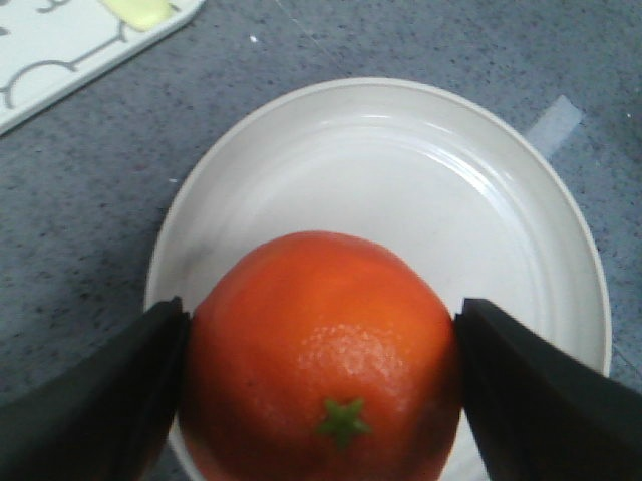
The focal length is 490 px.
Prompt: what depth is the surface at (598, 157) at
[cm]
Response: 27.8 cm

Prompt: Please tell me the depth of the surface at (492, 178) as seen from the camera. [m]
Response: 0.245 m

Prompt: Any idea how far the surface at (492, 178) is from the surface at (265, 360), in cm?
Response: 18.7 cm

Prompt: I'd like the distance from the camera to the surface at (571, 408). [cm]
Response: 7.1 cm

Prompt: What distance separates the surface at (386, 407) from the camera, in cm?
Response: 8.8 cm

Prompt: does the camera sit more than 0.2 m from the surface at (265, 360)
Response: no

